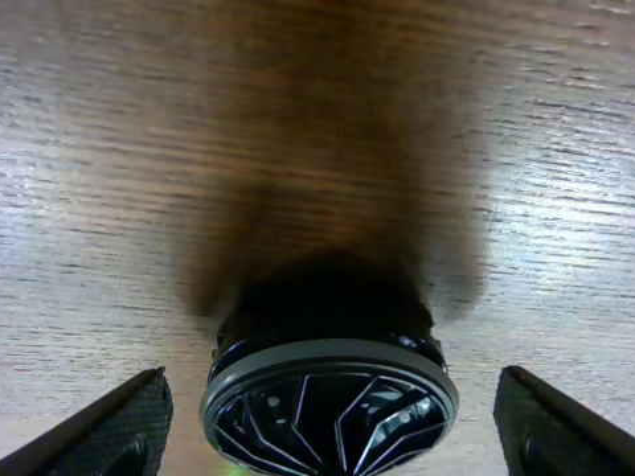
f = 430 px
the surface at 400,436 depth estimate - 85 millimetres
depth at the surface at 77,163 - 74 millimetres
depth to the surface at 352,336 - 79 millimetres
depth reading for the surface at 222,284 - 93 millimetres
